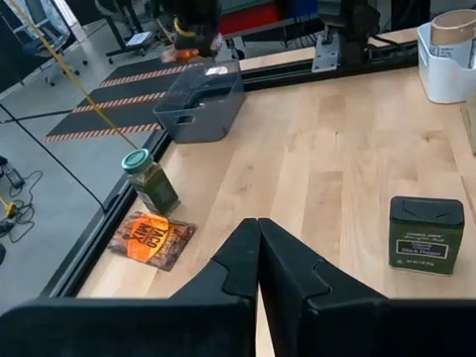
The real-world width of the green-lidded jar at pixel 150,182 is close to 5 centimetres.
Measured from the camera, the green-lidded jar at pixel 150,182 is 47 centimetres away.
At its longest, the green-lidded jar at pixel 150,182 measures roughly 11 centimetres.
